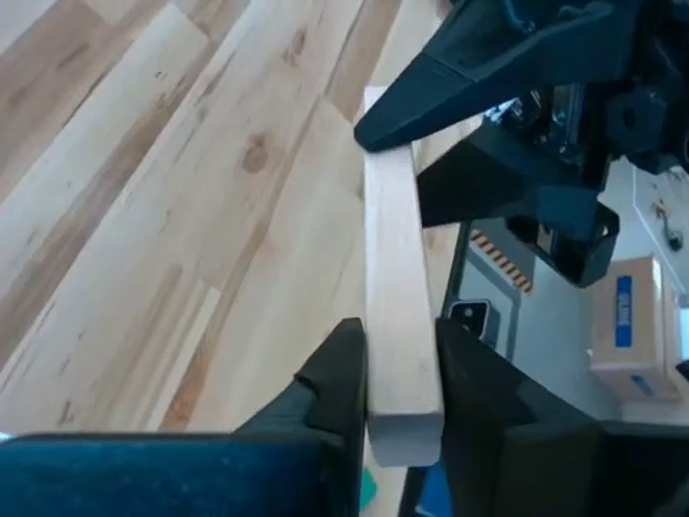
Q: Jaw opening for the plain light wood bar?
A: 14 millimetres
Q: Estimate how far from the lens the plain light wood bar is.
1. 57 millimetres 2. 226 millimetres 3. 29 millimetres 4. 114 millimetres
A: 4
